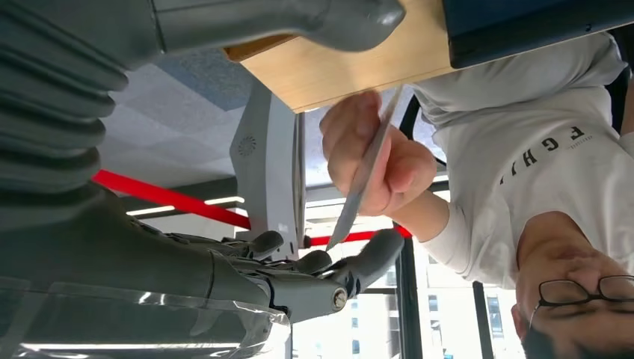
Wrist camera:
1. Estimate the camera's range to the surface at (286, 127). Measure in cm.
145.7
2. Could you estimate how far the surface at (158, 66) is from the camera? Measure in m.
1.653
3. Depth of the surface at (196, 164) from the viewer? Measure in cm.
305.3
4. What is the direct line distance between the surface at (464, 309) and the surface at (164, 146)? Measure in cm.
313.0
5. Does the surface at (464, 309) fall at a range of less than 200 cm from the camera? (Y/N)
N
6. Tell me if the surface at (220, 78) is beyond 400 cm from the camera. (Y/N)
N
